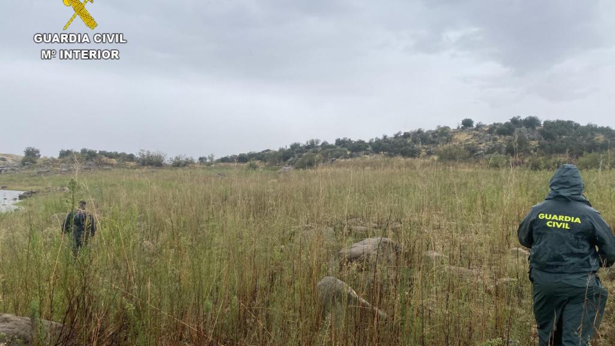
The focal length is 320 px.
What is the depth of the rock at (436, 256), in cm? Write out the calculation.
Endpoints: (423, 253), (446, 258)
Real size ≈ 29.9 cm
Apparent size = √((446 - 423)² + (258 - 253)²) = 24 px
Depth = focal length × real size / apparent size = 320 × 29.9 / 24 = 398.7 cm
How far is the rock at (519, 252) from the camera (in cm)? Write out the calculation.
Endpoints: (510, 249), (529, 253)
Real size ≈ 28.3 cm
Apparent size = √((529 - 510)² + (253 - 249)²) = 19 px
Depth = focal length × real size / apparent size = 320 × 28.3 / 19 = 476.6 cm
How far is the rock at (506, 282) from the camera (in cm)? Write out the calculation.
Endpoints: (496, 281), (517, 280)
Real size ≈ 22.8 cm
Apparent size = √((517 - 496)² + (281 - 280)²) = 21 px
Depth = focal length × real size / apparent size = 320 × 22.8 / 21 = 347.4 cm
